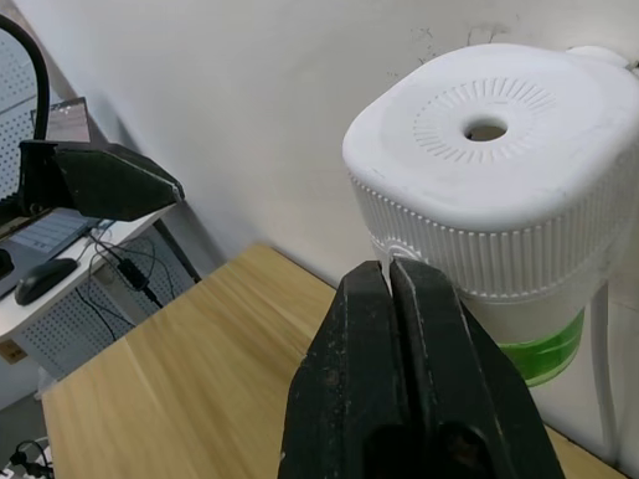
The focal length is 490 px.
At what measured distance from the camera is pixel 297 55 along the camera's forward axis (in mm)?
277

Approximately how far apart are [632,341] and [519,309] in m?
0.159

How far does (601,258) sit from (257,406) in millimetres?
359

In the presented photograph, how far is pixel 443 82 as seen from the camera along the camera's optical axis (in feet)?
0.360

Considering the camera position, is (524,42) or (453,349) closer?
(453,349)

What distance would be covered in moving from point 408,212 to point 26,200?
0.529ft

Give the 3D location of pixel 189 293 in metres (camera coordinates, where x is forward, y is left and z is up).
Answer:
(0.592, 0.155, -0.064)

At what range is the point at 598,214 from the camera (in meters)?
0.083

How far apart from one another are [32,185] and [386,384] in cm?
17.4

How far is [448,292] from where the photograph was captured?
7.9 centimetres

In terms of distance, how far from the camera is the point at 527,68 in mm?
102

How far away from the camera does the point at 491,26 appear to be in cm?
14.1

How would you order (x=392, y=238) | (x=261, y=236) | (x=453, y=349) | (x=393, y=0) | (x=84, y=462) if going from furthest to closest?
(x=261, y=236), (x=84, y=462), (x=393, y=0), (x=392, y=238), (x=453, y=349)

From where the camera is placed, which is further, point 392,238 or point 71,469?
point 71,469

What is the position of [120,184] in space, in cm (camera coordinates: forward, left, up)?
(17.4, 7.0, 1.9)

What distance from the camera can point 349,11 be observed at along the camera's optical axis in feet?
0.712

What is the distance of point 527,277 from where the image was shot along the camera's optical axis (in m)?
0.087

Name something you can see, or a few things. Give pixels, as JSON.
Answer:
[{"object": "pale cord", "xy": [603, 382]}]
